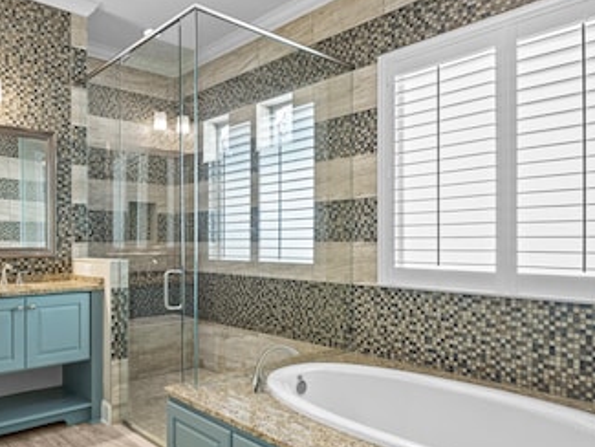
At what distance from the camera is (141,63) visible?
2850 mm

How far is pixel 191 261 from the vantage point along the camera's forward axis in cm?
260

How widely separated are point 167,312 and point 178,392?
55 cm

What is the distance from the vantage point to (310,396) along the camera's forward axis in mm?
2580

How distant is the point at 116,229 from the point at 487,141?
7.02 feet

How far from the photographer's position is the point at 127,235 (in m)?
2.92

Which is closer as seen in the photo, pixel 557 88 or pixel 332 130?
pixel 557 88

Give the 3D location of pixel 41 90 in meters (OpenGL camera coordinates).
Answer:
(-1.76, 0.91, -3.16)

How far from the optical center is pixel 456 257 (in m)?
2.65

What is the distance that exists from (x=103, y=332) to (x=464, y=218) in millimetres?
2203

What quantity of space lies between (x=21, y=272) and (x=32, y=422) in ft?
3.08

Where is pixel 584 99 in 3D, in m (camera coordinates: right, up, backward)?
(1.18, 0.52, -2.30)

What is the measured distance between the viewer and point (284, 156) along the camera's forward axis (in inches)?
115

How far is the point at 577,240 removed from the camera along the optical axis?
2310 mm

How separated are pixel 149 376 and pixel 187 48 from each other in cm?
189

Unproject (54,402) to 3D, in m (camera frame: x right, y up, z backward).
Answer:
(-1.55, -1.13, -2.91)

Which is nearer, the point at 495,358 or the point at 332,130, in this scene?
the point at 495,358

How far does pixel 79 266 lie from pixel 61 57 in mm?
1464

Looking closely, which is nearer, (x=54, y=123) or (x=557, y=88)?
(x=557, y=88)

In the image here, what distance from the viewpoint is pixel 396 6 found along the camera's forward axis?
2925mm

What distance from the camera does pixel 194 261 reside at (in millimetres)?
2589
